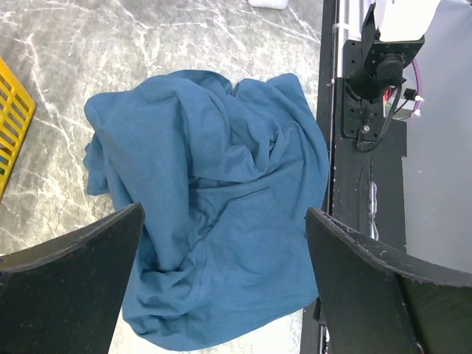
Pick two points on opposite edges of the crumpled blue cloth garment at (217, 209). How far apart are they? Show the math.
Real span ≈ 39.9 cm
Edges: (178, 71), (253, 330)
Span in pixels = √((253 - 178)² + (330 - 71)²) = 270 px
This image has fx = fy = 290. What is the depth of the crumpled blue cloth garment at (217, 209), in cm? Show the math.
Depth = focal length × real span / span in pixels = 290 × 39.9 / 270 = 42.9 cm
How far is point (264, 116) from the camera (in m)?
0.45
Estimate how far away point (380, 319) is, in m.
0.07
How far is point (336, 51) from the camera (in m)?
0.53
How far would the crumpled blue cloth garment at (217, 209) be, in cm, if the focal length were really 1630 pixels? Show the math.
Depth = focal length × real span / span in pixels = 1630 × 39.9 / 270 = 240.9 cm
